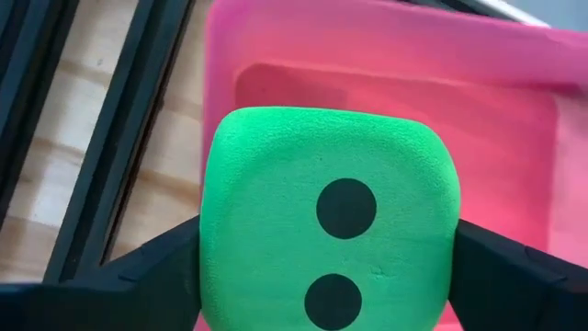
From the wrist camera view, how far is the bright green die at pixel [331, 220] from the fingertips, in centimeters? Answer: Approx. 2.8 cm.
